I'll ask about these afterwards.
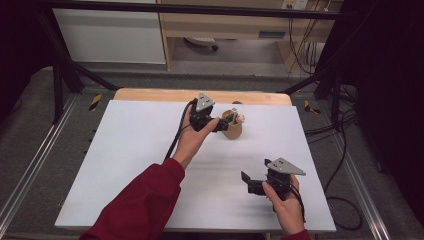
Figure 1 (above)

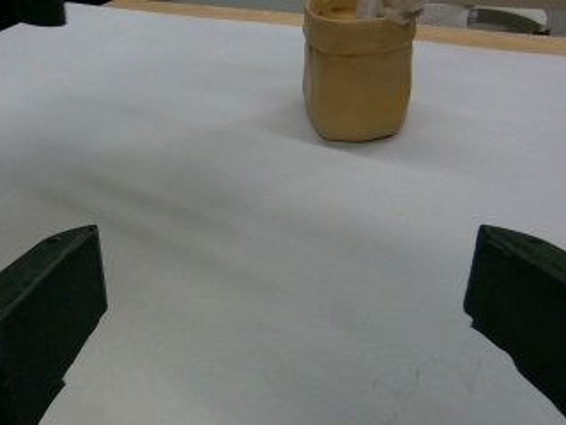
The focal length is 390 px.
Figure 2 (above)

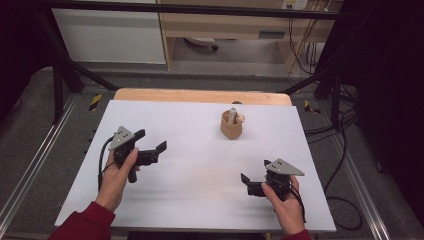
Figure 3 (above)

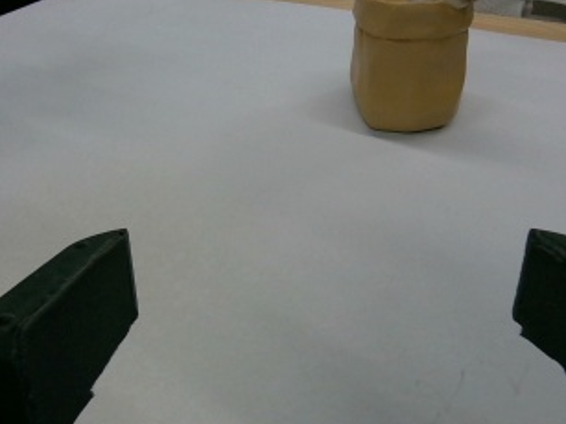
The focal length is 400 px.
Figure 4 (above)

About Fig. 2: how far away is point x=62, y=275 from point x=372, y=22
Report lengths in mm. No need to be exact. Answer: 204
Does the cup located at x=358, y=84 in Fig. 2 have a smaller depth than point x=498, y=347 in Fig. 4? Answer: nope
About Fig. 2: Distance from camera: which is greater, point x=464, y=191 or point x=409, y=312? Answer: point x=464, y=191
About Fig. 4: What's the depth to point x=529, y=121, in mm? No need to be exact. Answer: 253
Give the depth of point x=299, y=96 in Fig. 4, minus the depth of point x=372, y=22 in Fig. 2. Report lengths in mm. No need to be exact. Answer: 86
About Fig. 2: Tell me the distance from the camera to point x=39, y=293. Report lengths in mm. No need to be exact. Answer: 64
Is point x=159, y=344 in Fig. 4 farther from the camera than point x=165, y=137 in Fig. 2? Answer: nope
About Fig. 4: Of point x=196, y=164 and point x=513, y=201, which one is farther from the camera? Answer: point x=196, y=164
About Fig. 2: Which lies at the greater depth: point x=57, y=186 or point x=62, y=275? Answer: point x=57, y=186
